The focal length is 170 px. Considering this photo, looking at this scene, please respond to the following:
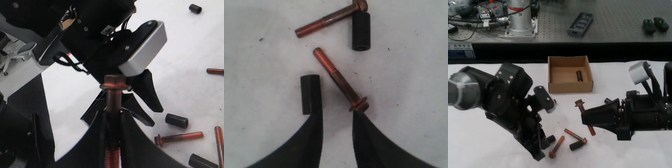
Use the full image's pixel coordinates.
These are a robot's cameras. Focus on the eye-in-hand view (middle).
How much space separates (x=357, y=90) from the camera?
6.77 inches

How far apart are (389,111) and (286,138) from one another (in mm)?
102

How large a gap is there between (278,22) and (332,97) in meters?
0.092

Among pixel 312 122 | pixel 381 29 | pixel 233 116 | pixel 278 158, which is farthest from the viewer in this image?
pixel 381 29

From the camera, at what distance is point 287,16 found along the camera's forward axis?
17.4cm

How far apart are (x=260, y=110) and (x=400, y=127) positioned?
0.440ft

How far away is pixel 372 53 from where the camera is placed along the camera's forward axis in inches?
7.03

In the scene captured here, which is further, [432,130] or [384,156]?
[432,130]

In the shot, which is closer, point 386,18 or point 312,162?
point 312,162

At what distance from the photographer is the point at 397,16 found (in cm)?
18.7

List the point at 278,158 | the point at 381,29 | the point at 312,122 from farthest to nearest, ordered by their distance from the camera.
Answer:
the point at 381,29 → the point at 312,122 → the point at 278,158

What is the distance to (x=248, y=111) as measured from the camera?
158 mm

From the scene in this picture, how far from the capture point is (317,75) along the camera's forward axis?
158 mm

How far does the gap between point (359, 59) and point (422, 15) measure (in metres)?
0.088

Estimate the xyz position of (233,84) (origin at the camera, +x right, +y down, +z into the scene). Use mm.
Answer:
(-95, 7, 160)

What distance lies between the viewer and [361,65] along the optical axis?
0.175 metres

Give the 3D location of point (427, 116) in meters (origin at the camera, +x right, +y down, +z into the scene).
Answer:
(0.092, 0.040, 0.177)

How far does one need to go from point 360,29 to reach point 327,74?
54mm

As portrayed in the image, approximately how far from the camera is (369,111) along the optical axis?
17.1 centimetres

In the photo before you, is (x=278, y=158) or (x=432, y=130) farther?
(x=432, y=130)

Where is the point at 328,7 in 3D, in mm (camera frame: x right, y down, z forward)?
(-8, -71, 180)

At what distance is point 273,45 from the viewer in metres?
0.168

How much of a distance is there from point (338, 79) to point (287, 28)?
0.072 metres
